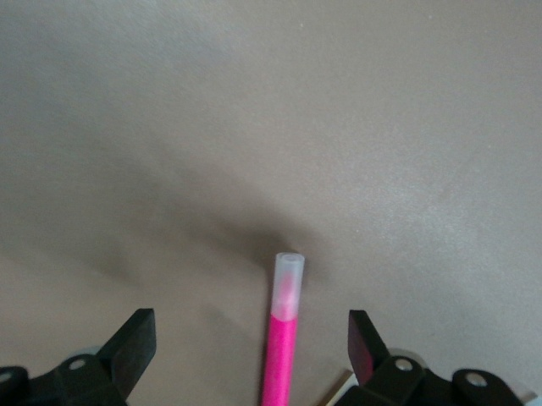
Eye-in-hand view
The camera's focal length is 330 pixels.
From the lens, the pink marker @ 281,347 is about 18.8 centimetres away.
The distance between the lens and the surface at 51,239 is 17.9 centimetres.
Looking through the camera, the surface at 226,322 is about 19.3 centimetres away.
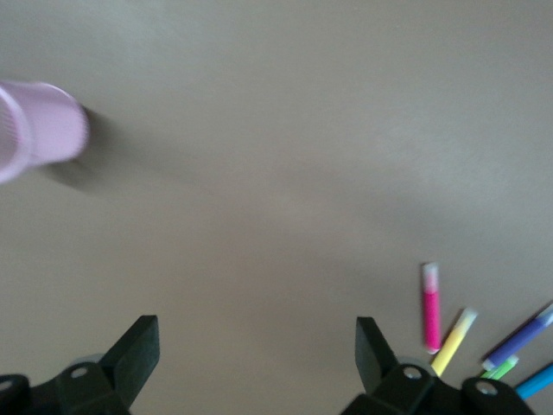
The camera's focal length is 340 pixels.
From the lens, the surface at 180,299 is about 42.9 centimetres away.
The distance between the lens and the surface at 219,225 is 40.0 centimetres.
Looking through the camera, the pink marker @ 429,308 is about 43.4 centimetres away.
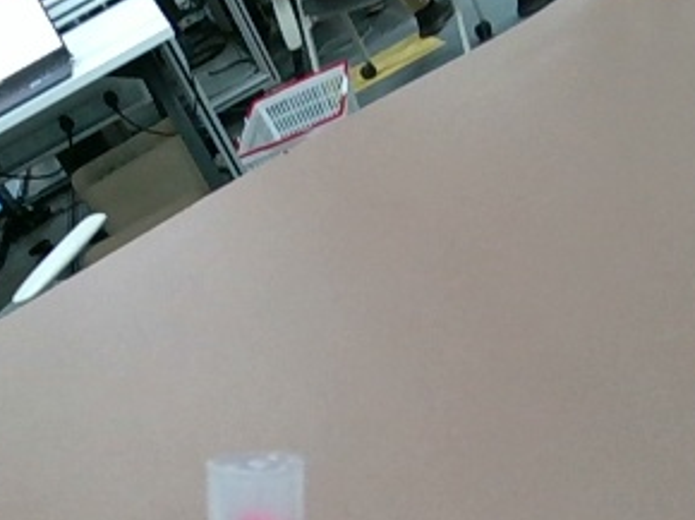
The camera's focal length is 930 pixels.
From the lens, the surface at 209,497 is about 14.1 centimetres away.
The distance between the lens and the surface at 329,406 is 45.3 centimetres.
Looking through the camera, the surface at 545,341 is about 42.2 centimetres away.
